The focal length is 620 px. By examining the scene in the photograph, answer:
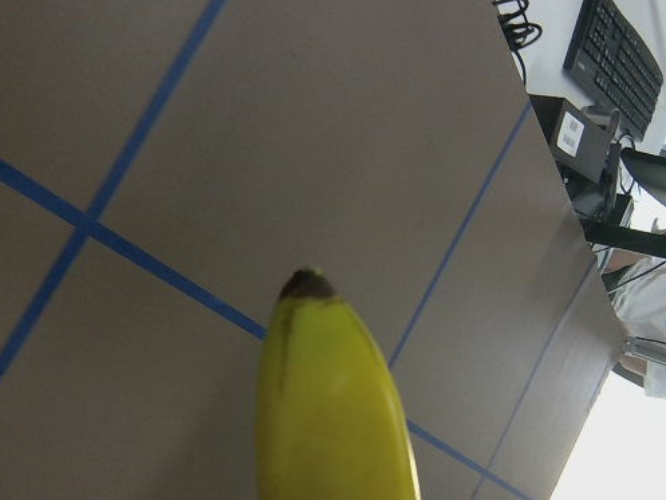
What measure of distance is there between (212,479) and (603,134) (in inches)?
26.16

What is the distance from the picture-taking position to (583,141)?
0.803 m

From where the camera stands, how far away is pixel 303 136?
469 mm

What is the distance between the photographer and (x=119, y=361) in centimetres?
40.0

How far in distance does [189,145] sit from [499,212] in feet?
1.341

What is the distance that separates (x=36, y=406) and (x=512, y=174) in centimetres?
53.6

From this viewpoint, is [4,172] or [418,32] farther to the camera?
[418,32]

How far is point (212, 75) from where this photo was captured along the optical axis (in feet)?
1.316

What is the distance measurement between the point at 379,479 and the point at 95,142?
0.295 metres

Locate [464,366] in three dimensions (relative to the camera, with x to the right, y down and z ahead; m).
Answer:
(0.154, 0.137, 0.735)

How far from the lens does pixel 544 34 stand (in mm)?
881

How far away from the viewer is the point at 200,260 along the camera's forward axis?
428 millimetres

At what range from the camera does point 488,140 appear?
2.129 feet

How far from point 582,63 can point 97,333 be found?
2.775 ft

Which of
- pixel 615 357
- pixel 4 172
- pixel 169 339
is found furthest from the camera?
pixel 615 357

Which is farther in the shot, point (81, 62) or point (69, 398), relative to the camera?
point (69, 398)

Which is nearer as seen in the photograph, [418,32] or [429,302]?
[418,32]

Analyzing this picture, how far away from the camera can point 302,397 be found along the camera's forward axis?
0.128 meters

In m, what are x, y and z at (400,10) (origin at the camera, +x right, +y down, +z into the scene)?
(0.053, -0.192, 0.510)

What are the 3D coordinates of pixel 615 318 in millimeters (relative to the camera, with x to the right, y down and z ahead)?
(472, 115, 1059)

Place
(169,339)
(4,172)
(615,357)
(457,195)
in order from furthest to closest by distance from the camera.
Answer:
(615,357) > (457,195) > (169,339) > (4,172)

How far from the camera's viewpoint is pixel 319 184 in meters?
0.492

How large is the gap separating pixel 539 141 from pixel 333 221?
1.085 feet
